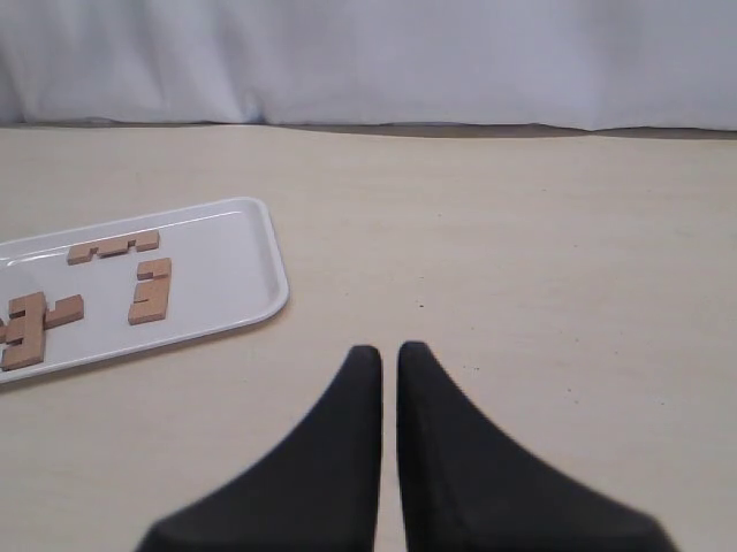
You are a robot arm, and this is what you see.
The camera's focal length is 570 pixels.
The camera is separated from the surface at 165,85 by 0.720 meters.
Between the surface at 516,487 and the surface at 635,303, the more distant from the lens is the surface at 635,303.
Looking through the camera, the stick at 150,289 is about 0.459 meters away.
In the comparison between the tray at 230,286 and the surface at 533,124, the closer to the camera is the tray at 230,286.
